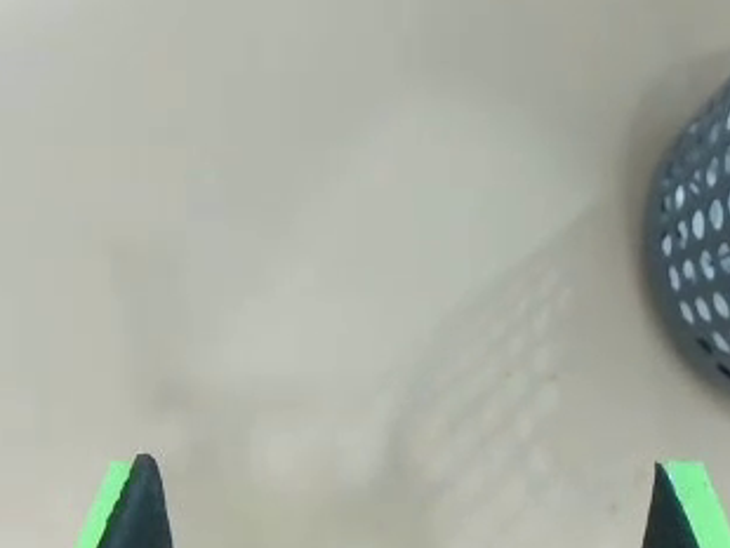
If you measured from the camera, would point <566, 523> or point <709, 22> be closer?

point <566, 523>

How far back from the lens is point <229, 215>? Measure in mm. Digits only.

450

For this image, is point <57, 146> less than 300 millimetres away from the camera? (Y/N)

N.

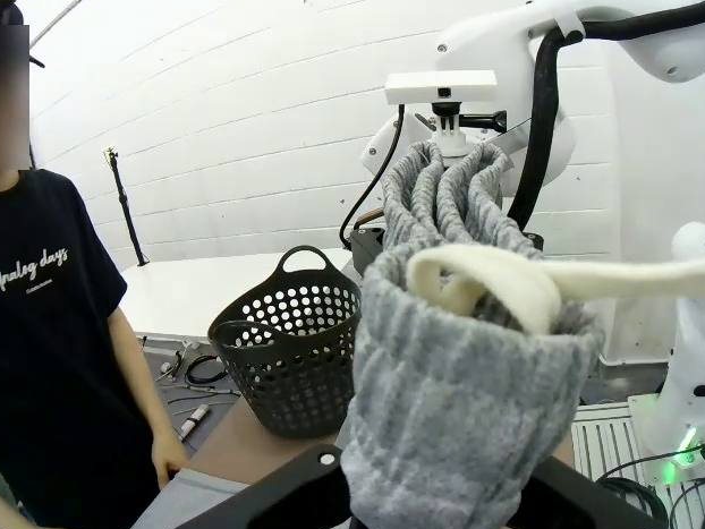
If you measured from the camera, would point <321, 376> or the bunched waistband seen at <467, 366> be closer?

bunched waistband seen at <467, 366>

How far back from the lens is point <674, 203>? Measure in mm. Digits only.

1300

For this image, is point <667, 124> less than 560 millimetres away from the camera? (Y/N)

N.

